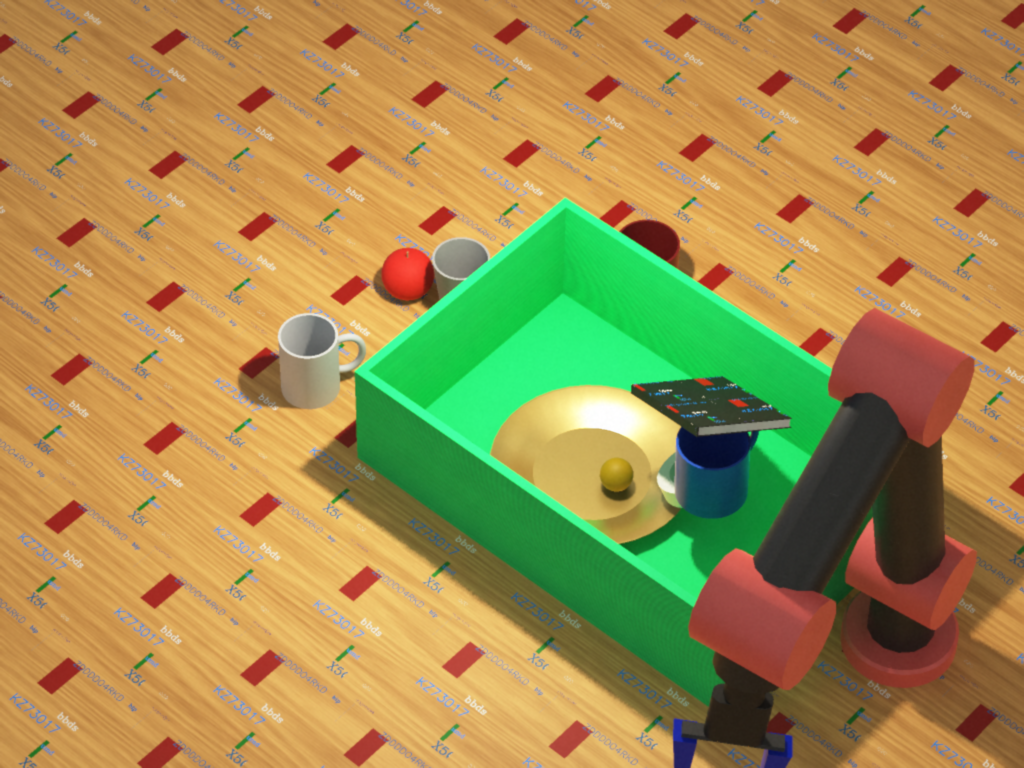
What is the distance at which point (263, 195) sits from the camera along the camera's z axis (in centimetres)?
450.7

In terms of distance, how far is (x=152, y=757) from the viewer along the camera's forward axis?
390.9cm

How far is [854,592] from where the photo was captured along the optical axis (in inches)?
160.68

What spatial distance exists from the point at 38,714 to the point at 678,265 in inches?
41.34

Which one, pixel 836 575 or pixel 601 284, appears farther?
pixel 601 284

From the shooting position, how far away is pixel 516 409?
4262 mm

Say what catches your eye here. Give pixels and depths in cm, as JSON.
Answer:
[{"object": "plate", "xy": [577, 449], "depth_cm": 421.5}, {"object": "book", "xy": [710, 406], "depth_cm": 400.9}]

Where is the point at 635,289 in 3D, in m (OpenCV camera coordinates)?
(0.160, -0.122, 4.269)

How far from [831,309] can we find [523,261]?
43.5 centimetres

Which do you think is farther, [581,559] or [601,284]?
[601,284]

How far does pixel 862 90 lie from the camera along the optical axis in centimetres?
465.5

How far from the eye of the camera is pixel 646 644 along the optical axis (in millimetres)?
3981

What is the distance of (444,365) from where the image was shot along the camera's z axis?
4.236 m

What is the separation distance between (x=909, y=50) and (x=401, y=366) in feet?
3.322

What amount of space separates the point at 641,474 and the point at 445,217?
1.702ft

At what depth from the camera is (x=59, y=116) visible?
4.601 metres

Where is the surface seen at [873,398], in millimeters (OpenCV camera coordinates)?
(381, 15, 3469)
